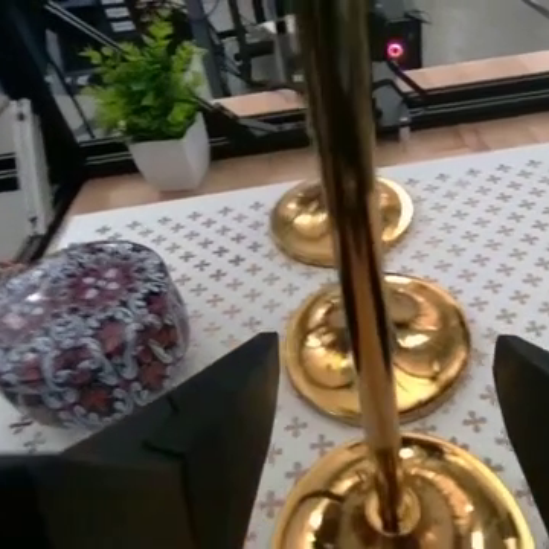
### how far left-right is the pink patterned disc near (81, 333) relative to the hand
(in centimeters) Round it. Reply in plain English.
For the fingers to line up with the pink patterned disc near (81, 333), the hand should shift 9 cm left.

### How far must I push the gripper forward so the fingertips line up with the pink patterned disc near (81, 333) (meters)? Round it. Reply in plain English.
To be level with the pink patterned disc near (81, 333), the gripper must still advance 0.03 m.

